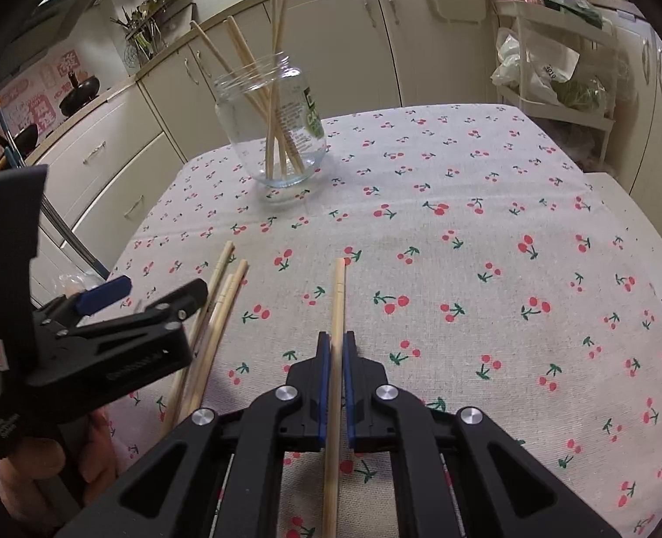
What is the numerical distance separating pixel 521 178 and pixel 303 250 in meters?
0.182

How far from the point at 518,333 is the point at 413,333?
5.5 centimetres

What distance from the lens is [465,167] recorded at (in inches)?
7.54

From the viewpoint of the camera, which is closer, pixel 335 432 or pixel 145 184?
pixel 335 432

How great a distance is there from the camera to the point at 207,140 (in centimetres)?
111.2

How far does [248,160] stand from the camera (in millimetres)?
219

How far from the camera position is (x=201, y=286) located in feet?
0.527

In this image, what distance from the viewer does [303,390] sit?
0.081 m

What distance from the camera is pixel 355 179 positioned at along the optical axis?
0.220 meters

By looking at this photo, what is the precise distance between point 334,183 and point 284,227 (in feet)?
0.196

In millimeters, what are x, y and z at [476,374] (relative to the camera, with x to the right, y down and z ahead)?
(65, 47, 101)

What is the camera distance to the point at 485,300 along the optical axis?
0.401ft

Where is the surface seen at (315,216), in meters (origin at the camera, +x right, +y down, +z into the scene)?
(-0.012, -0.040, 0.201)

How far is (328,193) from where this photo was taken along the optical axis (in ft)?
0.710

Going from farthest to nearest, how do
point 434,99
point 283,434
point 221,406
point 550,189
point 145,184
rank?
1. point 145,184
2. point 434,99
3. point 550,189
4. point 221,406
5. point 283,434

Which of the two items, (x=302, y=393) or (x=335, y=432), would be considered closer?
(x=302, y=393)

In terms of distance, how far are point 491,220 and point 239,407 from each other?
0.188 meters
